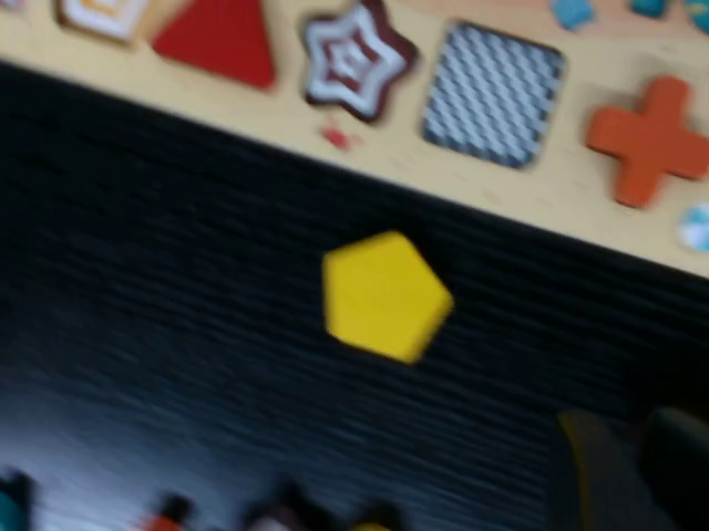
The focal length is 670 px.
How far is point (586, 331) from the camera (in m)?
0.197
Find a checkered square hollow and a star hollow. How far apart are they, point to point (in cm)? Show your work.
Checkered square hollow: at (495, 93), depth ≈ 18.8 cm
Star hollow: at (357, 58), depth ≈ 18.9 cm
Offset across the image ≈ 4.0 cm
Depth offset = 18.9 - 18.8 = 0.1 cm
Straight-line distance = √(offset across the image² + depth offset²) = √(4.0² + 0.1²) = 4.0 cm
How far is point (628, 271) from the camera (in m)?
0.194
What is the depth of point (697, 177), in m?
0.184
